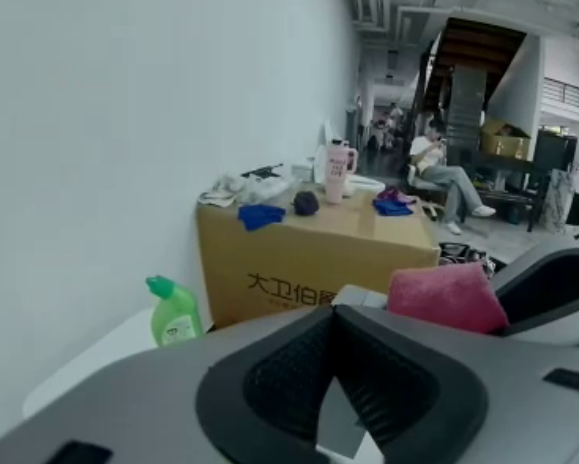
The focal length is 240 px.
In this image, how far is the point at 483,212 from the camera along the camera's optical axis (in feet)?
6.319

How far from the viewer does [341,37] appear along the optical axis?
6.244ft

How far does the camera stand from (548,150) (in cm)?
183.8

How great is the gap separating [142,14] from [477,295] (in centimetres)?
77.6

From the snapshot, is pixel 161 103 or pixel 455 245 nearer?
pixel 161 103

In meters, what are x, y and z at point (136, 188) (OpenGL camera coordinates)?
(-0.404, 0.101, -0.584)

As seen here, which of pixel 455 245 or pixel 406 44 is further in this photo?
pixel 406 44

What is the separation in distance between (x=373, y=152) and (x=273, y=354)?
13.218ft

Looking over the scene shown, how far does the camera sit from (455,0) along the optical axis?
1539 millimetres

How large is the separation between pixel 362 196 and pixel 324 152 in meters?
0.429

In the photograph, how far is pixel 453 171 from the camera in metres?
1.922

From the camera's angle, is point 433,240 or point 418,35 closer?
point 433,240

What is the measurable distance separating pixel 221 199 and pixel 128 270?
37.6 cm

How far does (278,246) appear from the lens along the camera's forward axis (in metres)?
0.745

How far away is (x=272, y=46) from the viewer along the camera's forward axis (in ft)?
3.096

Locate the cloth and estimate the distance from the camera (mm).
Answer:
[447,299], 99 mm

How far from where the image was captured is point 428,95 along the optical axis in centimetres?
302.2

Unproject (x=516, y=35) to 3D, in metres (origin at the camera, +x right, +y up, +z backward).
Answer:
(2.984, 2.569, -1.619)
